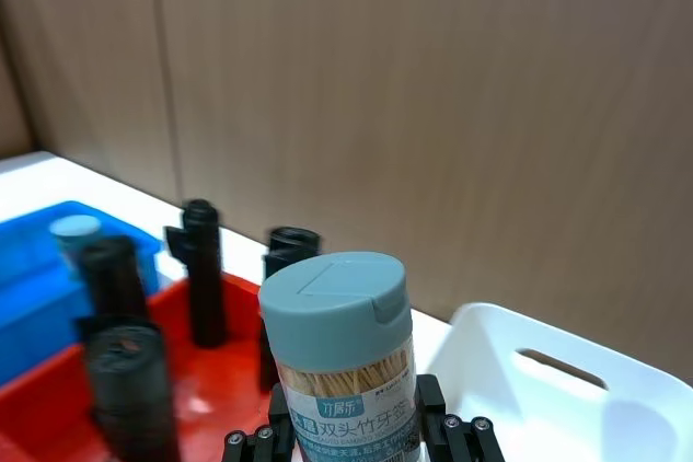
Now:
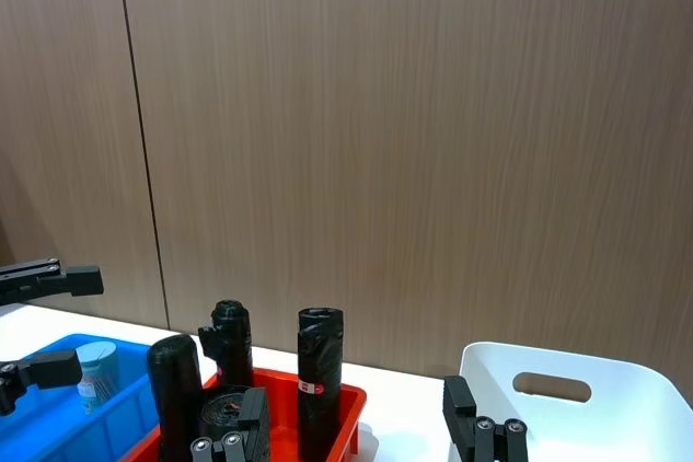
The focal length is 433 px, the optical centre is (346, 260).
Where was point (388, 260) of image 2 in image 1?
[410, 177]
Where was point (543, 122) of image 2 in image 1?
[664, 17]
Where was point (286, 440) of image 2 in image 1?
[253, 355]
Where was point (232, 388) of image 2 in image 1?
[142, 320]
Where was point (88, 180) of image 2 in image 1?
[99, 25]
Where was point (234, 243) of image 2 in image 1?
[245, 126]
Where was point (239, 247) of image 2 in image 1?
[250, 132]
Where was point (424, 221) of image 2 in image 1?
[461, 138]
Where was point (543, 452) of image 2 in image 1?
[528, 435]
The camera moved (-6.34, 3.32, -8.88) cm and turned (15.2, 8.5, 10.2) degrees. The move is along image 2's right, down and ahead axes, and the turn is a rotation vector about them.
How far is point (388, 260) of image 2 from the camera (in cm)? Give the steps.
Same point in image 1: (410, 177)
Lens distortion: small
With the camera's turn undone = (410, 177) rotated by (-15.2, -8.5, -10.2) degrees = (340, 289)
Parallax in x = 340 - 388 = -48 px
Pixels from centre = 340 - 346 = -6 px
Depth = (focal length · move right - pixels from centre · move ahead) / parallax = (433 · (-6.34) - (-6) · (-8.88)) / (-48) = (-2745.22 - 53.28) / (-48) = -2798.5 / (-48) = 58.3 cm
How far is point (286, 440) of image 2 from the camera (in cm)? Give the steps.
Same point in image 1: (253, 355)
Lens distortion: small
With the camera's turn undone = (253, 355) rotated by (-15.2, -8.5, -10.2) degrees = (201, 518)
Parallax in x = 201 - 286 = -85 px
Pixels from centre = 201 - 346 = -145 px
Depth = (focal length · move right - pixels from centre · move ahead) / parallax = (433 · (-6.34) - (-145) · (-8.88)) / (-85) = (-2745.22 - 1287.6) / (-85) = -4032.82 / (-85) = 47.4 cm
